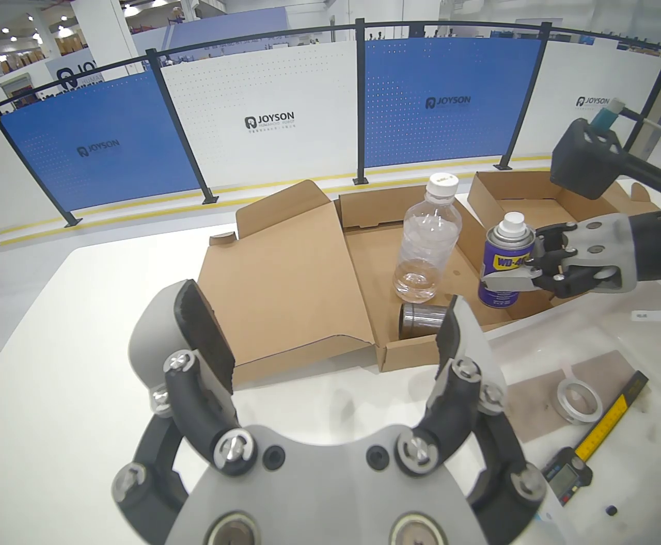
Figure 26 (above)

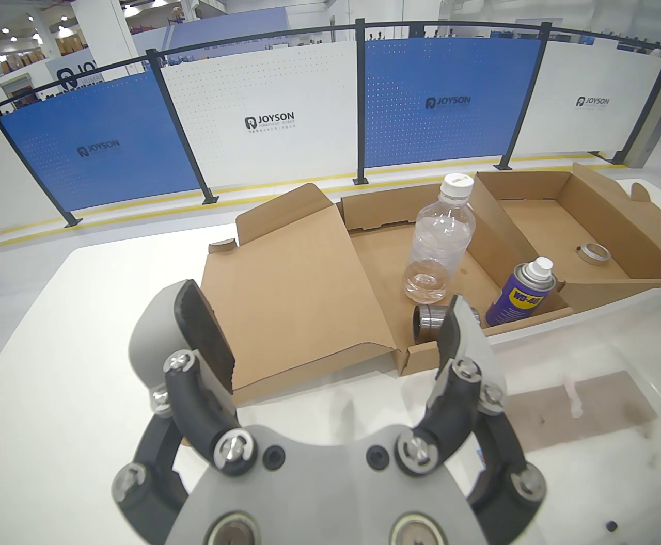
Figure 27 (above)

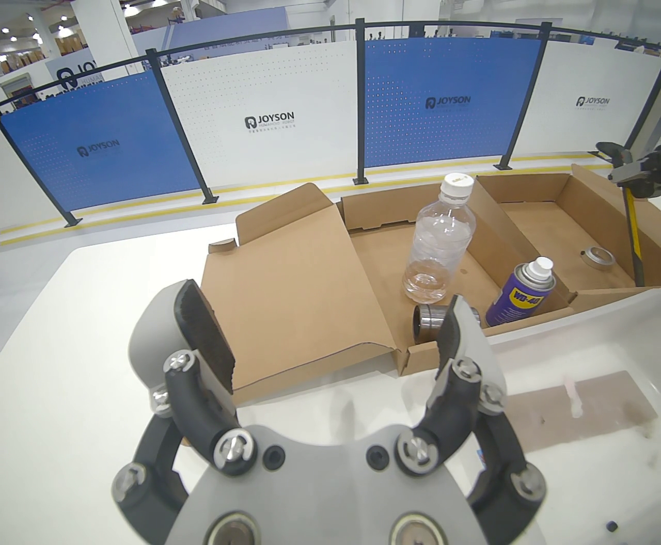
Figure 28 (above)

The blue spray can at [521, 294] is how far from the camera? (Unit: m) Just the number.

0.273

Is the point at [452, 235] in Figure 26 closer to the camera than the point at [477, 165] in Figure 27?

yes

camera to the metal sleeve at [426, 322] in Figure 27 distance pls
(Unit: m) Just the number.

0.295

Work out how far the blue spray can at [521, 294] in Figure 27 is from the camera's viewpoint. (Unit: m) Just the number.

0.272

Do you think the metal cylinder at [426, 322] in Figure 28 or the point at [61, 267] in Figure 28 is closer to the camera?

metal cylinder at [426, 322] in Figure 28

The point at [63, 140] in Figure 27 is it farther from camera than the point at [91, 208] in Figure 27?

no

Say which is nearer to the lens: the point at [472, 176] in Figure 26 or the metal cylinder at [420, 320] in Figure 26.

metal cylinder at [420, 320] in Figure 26

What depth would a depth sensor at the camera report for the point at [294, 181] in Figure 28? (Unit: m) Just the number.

2.313

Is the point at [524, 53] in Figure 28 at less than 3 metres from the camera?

yes

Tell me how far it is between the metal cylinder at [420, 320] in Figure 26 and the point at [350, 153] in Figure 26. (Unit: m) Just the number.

2.220

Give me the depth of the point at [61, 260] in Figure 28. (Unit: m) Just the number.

1.930

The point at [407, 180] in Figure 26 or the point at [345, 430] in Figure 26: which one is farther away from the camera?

point at [407, 180] in Figure 26

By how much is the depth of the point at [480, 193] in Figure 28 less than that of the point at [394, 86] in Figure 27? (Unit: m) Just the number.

1.349

